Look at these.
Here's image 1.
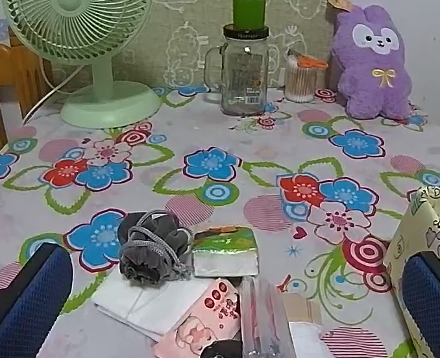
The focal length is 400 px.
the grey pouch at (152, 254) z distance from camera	29.7 cm
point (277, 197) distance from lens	45.4 cm
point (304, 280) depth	34.7 cm
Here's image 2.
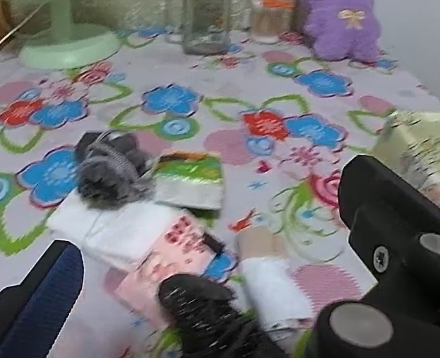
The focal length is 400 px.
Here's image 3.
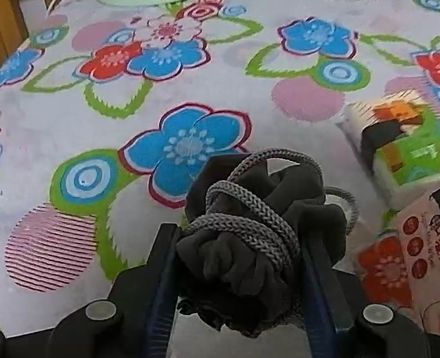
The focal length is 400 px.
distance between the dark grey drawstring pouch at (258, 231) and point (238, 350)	8.1 cm
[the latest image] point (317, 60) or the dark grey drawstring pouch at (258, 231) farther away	Point (317, 60)
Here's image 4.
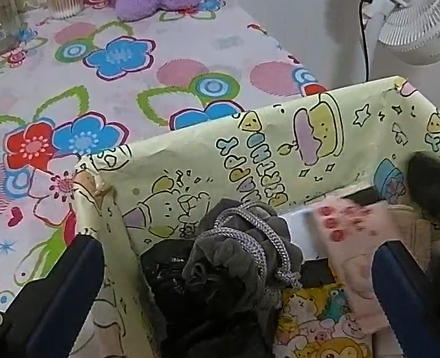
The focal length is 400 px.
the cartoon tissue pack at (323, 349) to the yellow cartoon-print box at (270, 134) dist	11.3 cm
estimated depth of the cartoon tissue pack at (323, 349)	17.9 cm
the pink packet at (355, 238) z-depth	21.0 cm
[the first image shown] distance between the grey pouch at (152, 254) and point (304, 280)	14.0 cm
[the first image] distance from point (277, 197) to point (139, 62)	43.4 cm
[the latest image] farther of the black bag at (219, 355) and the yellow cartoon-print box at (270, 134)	The yellow cartoon-print box
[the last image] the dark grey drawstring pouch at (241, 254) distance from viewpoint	17.7 cm
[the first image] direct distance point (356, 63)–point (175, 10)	33.8 cm
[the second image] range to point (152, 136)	41.7 cm
